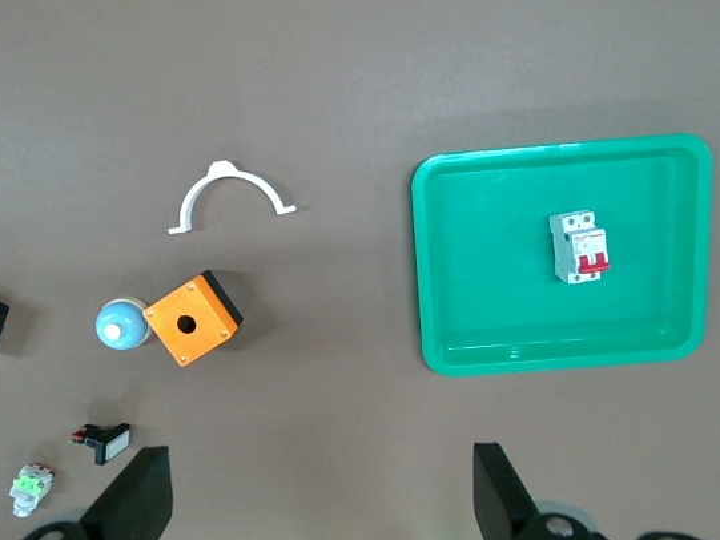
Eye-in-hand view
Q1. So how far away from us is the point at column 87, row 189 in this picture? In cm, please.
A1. approximately 61.3 cm

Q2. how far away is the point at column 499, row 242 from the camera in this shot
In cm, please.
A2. approximately 61.8 cm

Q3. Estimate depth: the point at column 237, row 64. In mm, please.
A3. approximately 581 mm

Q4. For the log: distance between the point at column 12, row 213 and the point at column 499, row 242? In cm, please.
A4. approximately 59.4 cm

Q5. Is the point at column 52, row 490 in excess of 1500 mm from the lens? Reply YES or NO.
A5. NO

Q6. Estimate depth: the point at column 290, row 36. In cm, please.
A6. approximately 57.4 cm

